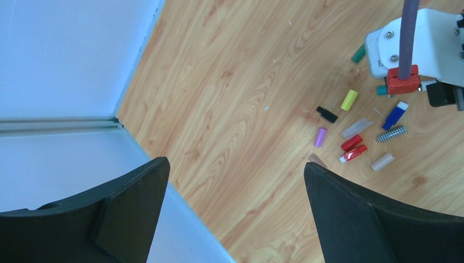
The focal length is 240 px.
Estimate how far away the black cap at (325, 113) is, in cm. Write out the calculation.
Real size ≈ 3.4 cm
Edge pixels: (316, 108), (335, 120)
Size in the image = √((335 − 316)² + (120 − 108)²) = 22 px
Distance = focal length × real size / size in the image = 240 × 3.4 / 22 = 37.1 cm
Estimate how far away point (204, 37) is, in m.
0.48
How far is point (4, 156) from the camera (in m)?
0.45
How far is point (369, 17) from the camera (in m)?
0.33
